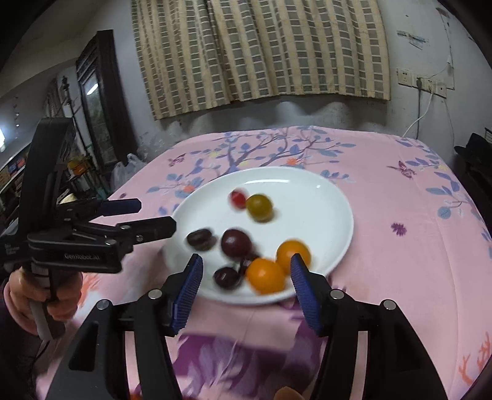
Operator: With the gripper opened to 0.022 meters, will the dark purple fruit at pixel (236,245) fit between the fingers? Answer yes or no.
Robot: No
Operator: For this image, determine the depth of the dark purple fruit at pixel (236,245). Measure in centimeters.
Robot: About 20.5 centimeters
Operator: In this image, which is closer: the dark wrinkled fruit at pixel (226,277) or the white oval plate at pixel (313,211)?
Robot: The dark wrinkled fruit
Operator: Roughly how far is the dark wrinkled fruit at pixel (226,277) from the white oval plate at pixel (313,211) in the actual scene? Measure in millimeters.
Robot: About 156 millimeters
